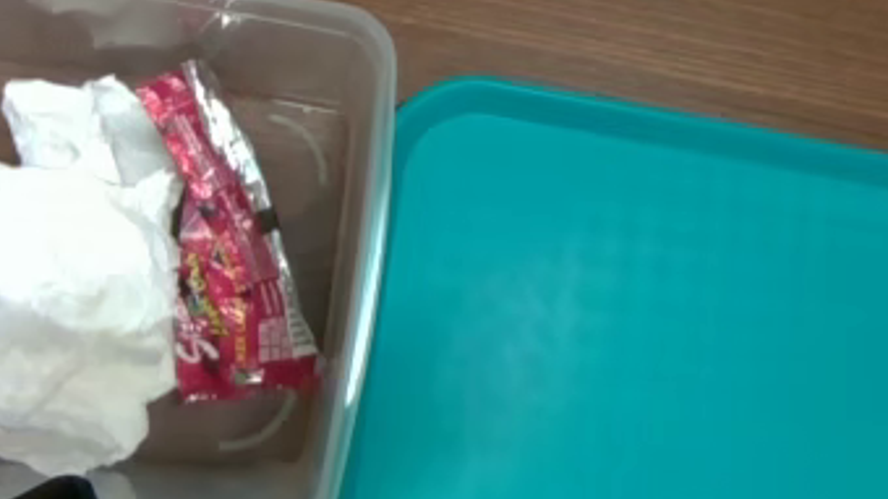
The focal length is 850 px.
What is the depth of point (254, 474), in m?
0.353
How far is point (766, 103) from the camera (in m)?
0.435
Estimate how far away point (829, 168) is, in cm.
42.8
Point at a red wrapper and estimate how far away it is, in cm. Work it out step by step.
Pixel: (246, 354)
Edges: (205, 71), (251, 392)
Span in the image = √((251 − 205)² + (392 − 71)²) = 324 px
True span ≈ 13.1 cm
Distance from the camera = focal length × true span ÷ span in the image = 850 × 13.1 ÷ 324 = 34.4 cm
